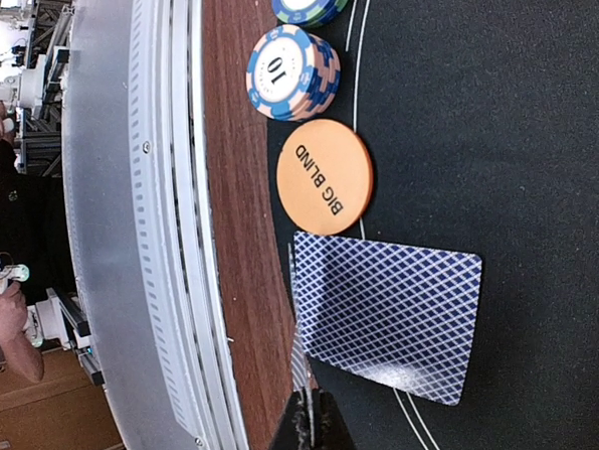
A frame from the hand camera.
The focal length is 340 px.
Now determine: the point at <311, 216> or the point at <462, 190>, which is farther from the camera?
The point at <311, 216>.

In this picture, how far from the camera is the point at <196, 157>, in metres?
0.212 m.

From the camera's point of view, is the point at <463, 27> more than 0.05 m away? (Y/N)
Y.

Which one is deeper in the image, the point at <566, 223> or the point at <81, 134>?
The point at <81, 134>.

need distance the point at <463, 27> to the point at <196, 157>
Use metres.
0.172 m.

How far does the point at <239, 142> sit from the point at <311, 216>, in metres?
0.067 m.

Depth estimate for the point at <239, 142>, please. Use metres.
0.182 m.

